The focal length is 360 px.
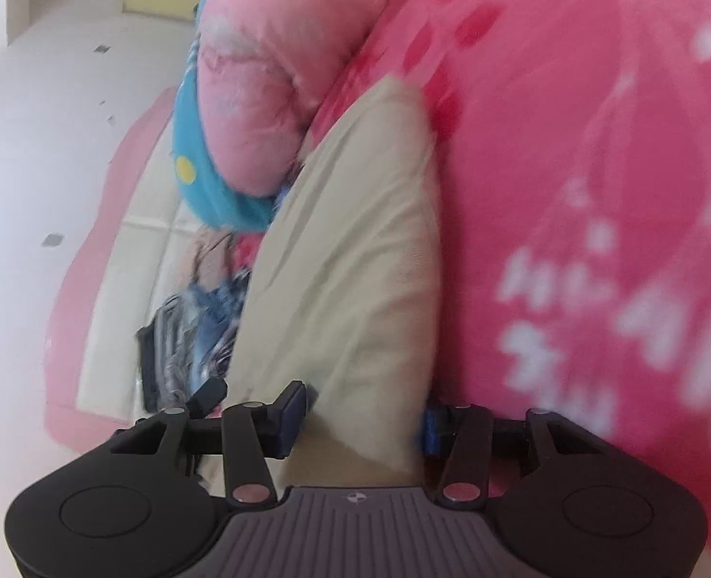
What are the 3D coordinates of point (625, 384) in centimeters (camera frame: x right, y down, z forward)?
(7.7, 2.6, 7.9)

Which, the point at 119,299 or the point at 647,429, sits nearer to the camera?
the point at 647,429

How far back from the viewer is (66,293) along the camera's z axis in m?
0.909

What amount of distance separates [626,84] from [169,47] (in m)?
2.206

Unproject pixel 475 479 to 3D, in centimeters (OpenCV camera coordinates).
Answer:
(2.3, 3.6, 5.9)

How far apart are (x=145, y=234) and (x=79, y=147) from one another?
612 millimetres

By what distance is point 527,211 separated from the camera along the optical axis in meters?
0.126

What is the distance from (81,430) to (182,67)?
1721 mm

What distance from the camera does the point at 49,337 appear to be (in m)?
0.844

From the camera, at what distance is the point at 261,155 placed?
1.583ft

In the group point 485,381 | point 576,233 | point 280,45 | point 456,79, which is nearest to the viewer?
point 576,233

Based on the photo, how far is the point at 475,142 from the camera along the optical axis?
0.533 ft

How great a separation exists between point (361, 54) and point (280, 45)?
3.77 inches

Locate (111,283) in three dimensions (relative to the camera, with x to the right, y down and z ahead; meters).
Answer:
(-0.781, -0.024, 0.966)

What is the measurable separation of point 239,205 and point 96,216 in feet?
2.901

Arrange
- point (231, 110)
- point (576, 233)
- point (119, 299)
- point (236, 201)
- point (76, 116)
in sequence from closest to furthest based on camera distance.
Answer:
point (576, 233) < point (231, 110) < point (236, 201) < point (119, 299) < point (76, 116)

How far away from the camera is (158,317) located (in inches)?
27.16

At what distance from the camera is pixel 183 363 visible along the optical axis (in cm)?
59.9

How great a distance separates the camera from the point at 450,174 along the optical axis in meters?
0.167

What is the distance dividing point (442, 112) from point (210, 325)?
1.696ft

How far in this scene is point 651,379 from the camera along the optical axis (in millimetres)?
72

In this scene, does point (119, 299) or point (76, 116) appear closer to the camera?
point (119, 299)

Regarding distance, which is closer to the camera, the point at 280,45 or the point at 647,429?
the point at 647,429
